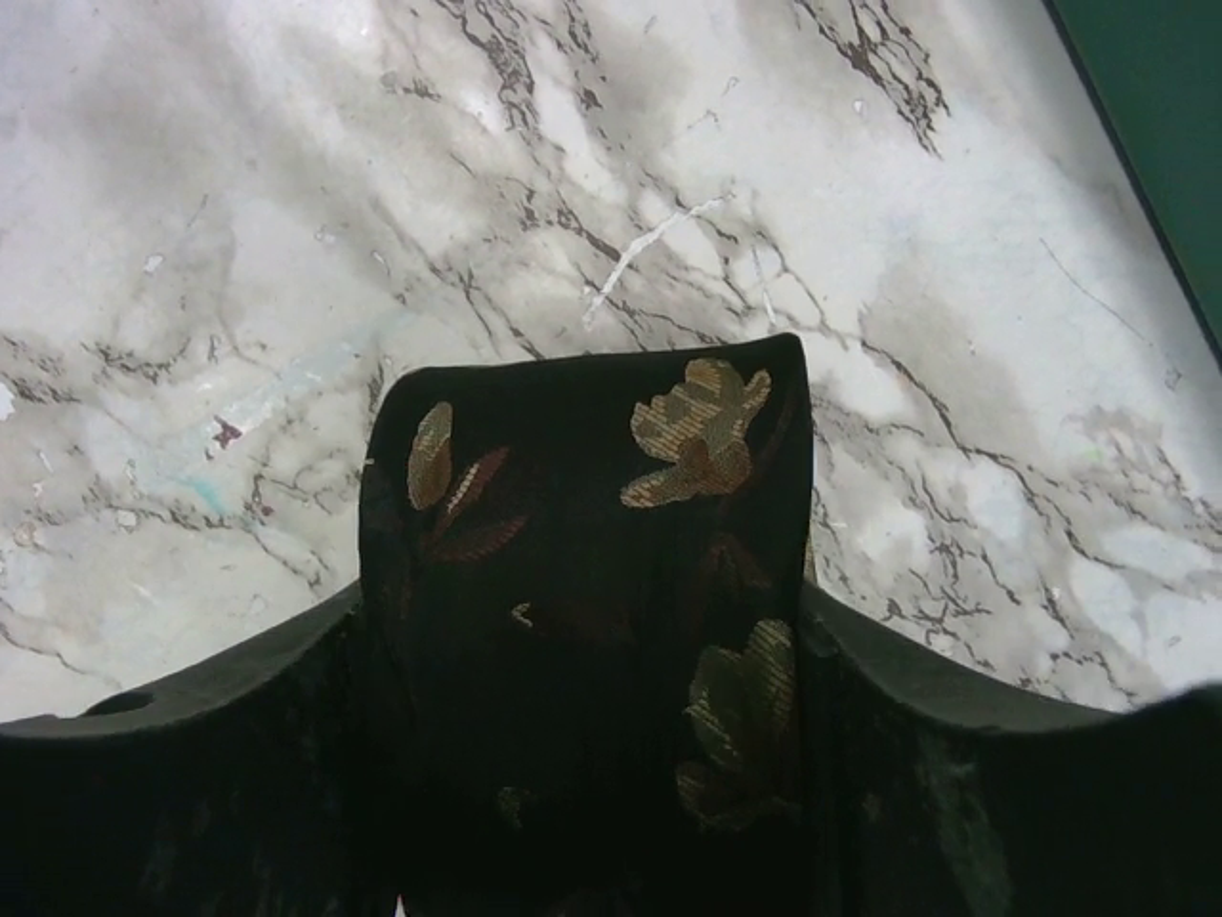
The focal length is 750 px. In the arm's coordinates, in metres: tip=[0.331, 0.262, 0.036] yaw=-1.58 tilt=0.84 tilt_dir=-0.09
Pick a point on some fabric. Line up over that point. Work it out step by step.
Fabric: at (583, 526)
Going straight down, the gripper lands at: (587, 561)
Offset right in the image ≈ -0.002 m
Offset up in the image ≈ 0.012 m
Image right, in the arm's axes = (cos(yaw), sin(yaw)) = (cos(-1.58), sin(-1.58)) = (-0.009, -1.000)
Image up, in the arm's axes = (-sin(yaw), cos(yaw)) = (1.000, -0.009)
Move = offset right × image right + offset up × image up = -0.002 × (-0.009, -1.000) + 0.012 × (1.000, -0.009) = (0.012, 0.002) m
Goal = tip + move = (0.331, 0.262) + (0.012, 0.002) = (0.343, 0.264) m
Distance to move = √(0.012² + 0.002²) = 0.012 m
Lined up before the move (within 0.02 m)? 0.012 < 0.02, so yes
